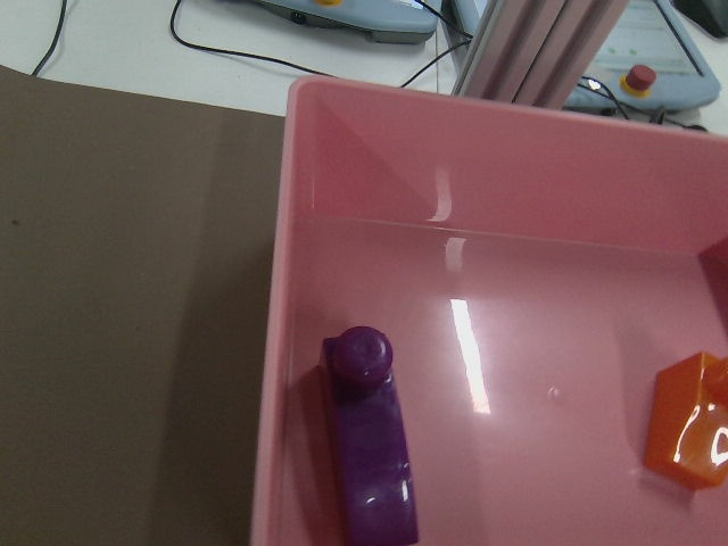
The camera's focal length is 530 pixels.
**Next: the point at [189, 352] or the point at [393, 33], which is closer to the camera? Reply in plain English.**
Comparing the point at [189, 352] with the point at [393, 33], the nearer to the camera is the point at [189, 352].

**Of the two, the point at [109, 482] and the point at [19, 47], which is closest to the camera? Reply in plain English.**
In the comparison between the point at [109, 482] and the point at [19, 47], the closer to the camera is the point at [109, 482].

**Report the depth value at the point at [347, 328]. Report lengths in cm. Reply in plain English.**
Along the camera's viewing axis, the point at [347, 328] is 29.9 cm out.

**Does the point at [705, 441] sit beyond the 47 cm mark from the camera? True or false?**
False

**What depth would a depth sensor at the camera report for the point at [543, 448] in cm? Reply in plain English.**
The distance between the lens and the point at [543, 448] is 28.3 cm.

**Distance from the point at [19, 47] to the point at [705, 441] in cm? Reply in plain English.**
The distance separating the point at [705, 441] and the point at [19, 47] is roughly 64.3 cm.

